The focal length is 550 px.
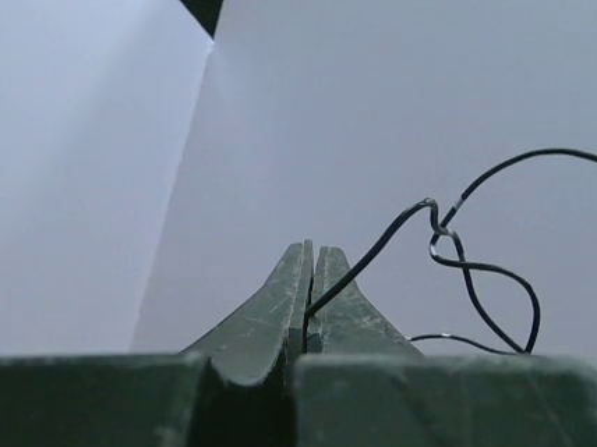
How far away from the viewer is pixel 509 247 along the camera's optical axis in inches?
27.00

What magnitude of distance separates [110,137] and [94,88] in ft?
0.211

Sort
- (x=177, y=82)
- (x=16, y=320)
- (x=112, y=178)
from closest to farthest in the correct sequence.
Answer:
(x=16, y=320), (x=112, y=178), (x=177, y=82)

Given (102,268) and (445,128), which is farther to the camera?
(445,128)

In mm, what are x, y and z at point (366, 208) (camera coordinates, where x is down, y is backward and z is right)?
(-21, -715, 90)

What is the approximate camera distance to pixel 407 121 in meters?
0.711

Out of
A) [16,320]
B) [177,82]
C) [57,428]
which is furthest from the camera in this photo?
[177,82]

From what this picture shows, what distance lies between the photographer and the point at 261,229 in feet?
2.419

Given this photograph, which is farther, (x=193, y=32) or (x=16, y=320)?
(x=193, y=32)

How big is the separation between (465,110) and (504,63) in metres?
0.083

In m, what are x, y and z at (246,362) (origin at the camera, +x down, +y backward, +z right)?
(0.018, -0.073, -0.007)

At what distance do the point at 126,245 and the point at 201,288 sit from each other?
0.408 ft

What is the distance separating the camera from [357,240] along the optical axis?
0.716 m

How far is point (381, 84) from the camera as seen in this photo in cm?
71.8

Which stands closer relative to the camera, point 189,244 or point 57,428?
point 57,428

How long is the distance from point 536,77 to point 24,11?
588 millimetres

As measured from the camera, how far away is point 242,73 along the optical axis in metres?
0.750

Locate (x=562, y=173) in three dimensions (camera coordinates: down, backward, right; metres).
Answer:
(-0.065, -0.679, 0.342)

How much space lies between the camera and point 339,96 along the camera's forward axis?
726 mm

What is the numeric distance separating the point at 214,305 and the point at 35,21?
1.386ft

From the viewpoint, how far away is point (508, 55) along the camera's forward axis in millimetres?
695

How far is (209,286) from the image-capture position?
74.7 centimetres

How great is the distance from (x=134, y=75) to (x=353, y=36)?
0.981ft
